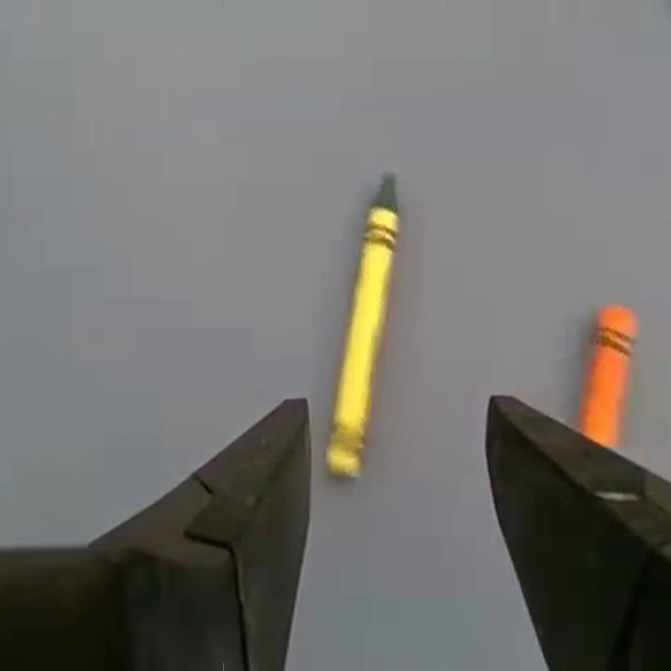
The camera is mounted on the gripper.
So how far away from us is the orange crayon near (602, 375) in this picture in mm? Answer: 181
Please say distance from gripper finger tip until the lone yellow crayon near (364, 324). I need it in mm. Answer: 67
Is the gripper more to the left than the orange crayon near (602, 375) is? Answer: Yep.
